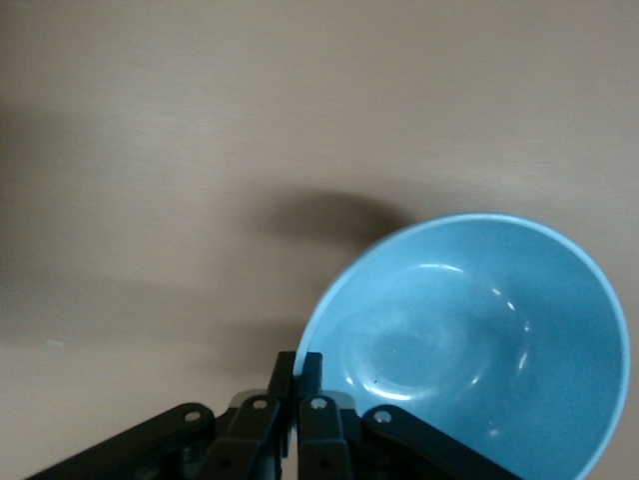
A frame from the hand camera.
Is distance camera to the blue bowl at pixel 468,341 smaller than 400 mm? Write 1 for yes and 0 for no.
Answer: 1
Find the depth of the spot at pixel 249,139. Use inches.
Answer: 7.5 in
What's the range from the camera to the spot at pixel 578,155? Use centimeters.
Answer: 20.9 cm
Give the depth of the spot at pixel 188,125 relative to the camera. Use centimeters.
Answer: 18.7 cm
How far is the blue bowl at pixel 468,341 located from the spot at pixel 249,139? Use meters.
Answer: 0.148 m
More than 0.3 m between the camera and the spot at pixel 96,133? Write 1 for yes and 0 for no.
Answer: 0
